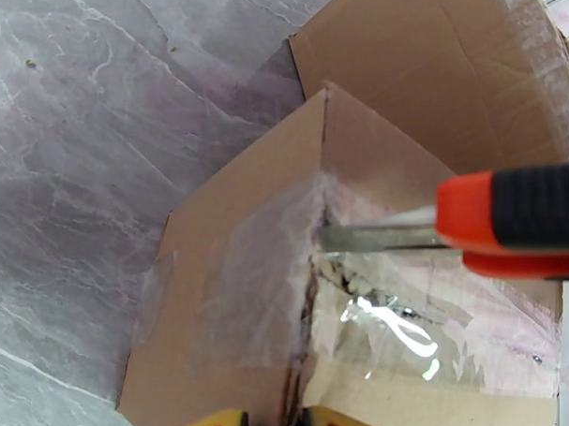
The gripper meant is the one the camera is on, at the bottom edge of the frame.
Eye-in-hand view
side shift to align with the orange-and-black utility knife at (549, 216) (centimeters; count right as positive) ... 3.6
